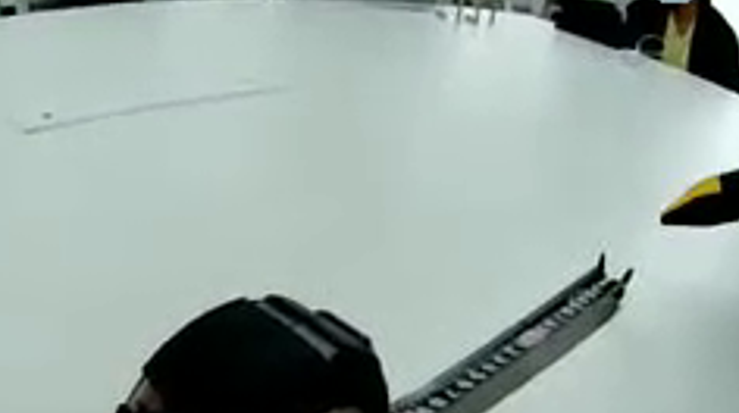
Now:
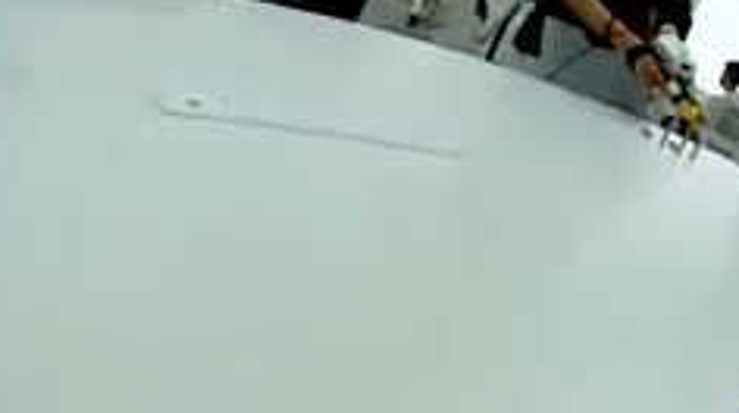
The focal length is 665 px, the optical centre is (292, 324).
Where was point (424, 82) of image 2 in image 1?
[228, 34]
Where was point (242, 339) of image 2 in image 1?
[178, 275]
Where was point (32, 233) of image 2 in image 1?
out of view
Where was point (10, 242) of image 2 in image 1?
out of view
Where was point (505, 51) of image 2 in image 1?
out of view
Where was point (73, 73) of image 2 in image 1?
out of view
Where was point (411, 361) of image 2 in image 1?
[310, 251]
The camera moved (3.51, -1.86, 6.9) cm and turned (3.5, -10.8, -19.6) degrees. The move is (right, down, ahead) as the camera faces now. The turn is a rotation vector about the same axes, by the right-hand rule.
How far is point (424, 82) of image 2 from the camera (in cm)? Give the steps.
Match in image 1: (228, 34)
Lens distortion: too large to triangulate
Depth ≈ 86.4 cm
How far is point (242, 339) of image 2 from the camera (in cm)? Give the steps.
Match in image 1: (178, 275)
Lens distortion: small
With the camera's turn undone = (178, 275) rotated by (-3.5, 10.8, 19.6) degrees = (318, 302)
Disparity in x = 318 - 242 = 76 px
Pixels from centre = 318 - 292 = 26 px
Depth = (focal length · move right - pixels from centre · move ahead) / disparity = (665 · 3.51 - 26 · 6.9) / 76 = (2334.15 - 179.4) / 76 = 2154.75 / 76 = 28.4 cm
